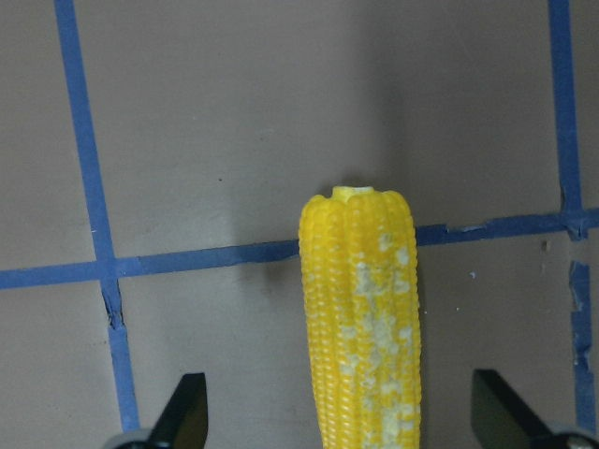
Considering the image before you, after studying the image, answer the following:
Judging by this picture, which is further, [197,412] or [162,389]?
[162,389]

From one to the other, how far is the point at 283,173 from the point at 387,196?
0.188 ft

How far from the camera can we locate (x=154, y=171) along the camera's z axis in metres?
0.22

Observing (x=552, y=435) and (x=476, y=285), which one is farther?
(x=476, y=285)

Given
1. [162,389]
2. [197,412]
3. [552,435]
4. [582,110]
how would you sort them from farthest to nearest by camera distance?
[162,389]
[582,110]
[197,412]
[552,435]

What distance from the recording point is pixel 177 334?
0.23 metres

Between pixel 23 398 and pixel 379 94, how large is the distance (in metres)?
0.24

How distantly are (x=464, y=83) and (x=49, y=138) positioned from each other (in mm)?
206

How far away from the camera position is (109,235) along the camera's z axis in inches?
8.68

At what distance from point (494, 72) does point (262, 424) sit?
212 mm

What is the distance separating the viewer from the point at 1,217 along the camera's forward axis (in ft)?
0.73

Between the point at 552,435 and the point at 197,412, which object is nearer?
the point at 552,435

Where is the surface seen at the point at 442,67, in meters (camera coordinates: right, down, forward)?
(0.066, -0.074, 0.206)

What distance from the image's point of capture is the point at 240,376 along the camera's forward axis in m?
0.23

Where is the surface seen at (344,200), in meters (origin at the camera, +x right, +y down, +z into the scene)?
(0.017, -0.010, 0.183)

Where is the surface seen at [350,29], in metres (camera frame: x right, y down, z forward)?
(0.022, -0.092, 0.206)

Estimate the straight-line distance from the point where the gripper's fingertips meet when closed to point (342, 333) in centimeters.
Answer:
2.3

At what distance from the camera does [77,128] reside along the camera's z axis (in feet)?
0.70

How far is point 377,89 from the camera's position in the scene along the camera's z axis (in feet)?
0.68

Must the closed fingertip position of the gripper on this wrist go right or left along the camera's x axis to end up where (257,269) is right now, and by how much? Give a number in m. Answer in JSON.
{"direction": "left", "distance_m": 0.035}

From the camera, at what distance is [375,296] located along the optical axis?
17.4cm

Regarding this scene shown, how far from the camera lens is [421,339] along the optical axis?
0.724 feet

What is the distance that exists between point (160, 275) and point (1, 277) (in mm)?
84

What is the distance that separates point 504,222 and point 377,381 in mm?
101

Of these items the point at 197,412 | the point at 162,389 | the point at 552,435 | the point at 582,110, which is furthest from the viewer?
the point at 162,389

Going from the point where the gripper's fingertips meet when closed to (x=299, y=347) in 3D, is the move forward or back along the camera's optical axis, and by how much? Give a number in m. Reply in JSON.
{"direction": "forward", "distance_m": 0.064}

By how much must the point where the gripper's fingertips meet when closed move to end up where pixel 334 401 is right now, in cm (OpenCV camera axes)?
(0.1, 1.8, 2.6)
